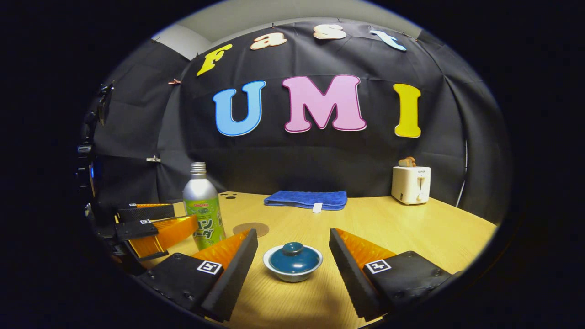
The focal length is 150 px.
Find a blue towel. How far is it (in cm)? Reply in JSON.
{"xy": [285, 198], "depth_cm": 67.0}
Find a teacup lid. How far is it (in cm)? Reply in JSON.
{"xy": [295, 258], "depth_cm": 15.0}
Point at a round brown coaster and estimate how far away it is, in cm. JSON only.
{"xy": [261, 226], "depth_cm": 39.1}
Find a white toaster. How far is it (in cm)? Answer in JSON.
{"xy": [411, 177], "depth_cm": 43.6}
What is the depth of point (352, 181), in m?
0.691
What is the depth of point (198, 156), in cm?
84.4
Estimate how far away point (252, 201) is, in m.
0.696
